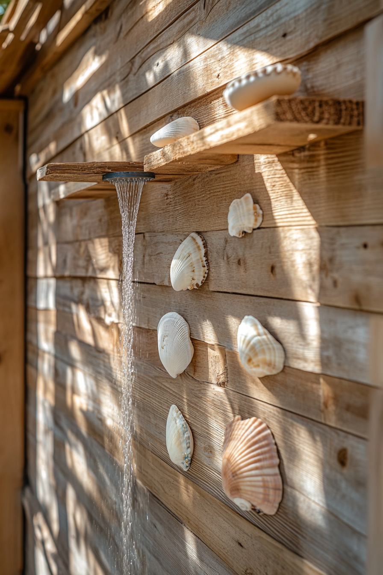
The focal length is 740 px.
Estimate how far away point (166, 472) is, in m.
1.301
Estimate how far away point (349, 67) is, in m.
0.876
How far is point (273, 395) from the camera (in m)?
1.004
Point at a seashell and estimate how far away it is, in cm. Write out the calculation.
Pixel: (251, 466)
Edge pixels: (240, 416), (259, 511)
Apparent size = sqrt((259 - 240)**2 + (511 - 416)**2) = 97 px
Actual size ~ 13.0 cm
Distance from the camera = focal length * actual size / apparent size = 740 * 13.0 / 97 = 99.2 cm
